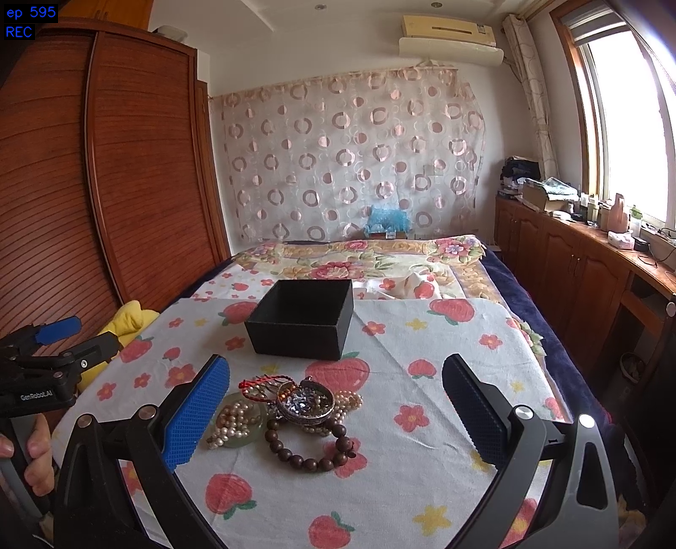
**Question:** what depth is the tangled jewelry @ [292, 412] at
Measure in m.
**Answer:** 0.2 m

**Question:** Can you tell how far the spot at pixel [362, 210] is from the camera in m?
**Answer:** 2.1 m

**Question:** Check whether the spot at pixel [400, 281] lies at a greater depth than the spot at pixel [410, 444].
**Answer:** yep

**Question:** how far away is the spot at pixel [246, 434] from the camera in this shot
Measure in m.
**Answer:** 0.2 m

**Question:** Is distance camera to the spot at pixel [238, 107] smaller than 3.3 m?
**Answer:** yep

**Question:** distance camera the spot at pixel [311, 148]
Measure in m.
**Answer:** 1.9 m

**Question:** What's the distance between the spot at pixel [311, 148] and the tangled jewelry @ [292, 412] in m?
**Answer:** 2.1 m

